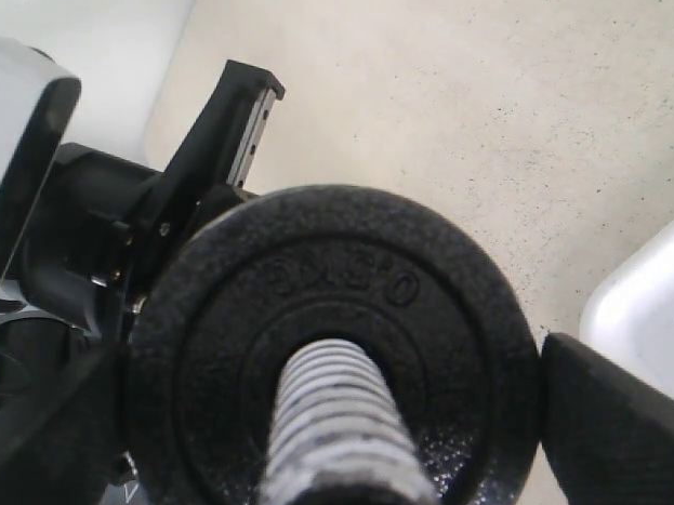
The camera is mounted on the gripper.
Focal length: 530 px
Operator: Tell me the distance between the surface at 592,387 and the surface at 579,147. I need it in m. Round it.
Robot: 0.21 m
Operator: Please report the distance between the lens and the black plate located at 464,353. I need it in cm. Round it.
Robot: 11 cm
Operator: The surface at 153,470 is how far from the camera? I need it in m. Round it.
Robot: 0.10 m
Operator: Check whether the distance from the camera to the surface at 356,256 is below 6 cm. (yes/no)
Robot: no
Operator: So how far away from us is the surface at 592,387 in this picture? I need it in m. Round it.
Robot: 0.09 m
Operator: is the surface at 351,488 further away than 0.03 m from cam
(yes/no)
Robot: yes
